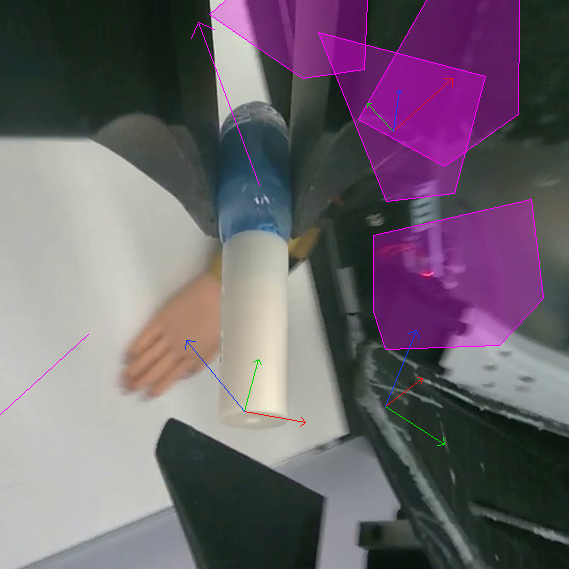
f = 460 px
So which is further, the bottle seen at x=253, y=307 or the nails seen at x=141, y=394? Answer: nails
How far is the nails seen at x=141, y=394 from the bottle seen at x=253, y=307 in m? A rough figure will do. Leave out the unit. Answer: 0.48
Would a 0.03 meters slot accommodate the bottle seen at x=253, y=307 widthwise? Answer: yes
